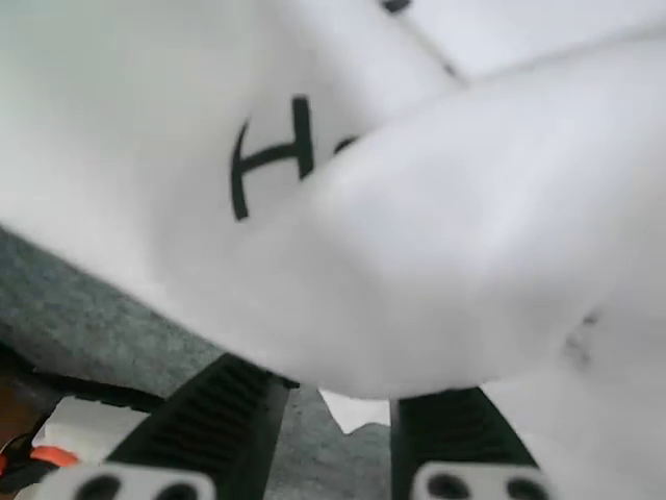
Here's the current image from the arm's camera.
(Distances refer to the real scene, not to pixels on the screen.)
- What's the length of the vector from point <388, 484> to point <151, 326>?
- 130 millimetres.
- What distance is there between point <335, 481> and point <582, 374>?
- 137 millimetres.
- What is the distance between the camera and point <66, 281>?
- 161 millimetres.
- Calculate the distance from point <25, 268> to point <43, 325>.
- 36 millimetres.
- Given 150 millimetres, is point <43, 325> nearer the camera than that? Return a boolean.
- False
- Who's farther from the camera here, point <25, 268> or point <388, 484>?
- Point <388, 484>.
- What depth would a depth sensor at the camera report for point <335, 481>?
- 226 millimetres.
- distance from camera to point <582, 374>?
- 137 millimetres.
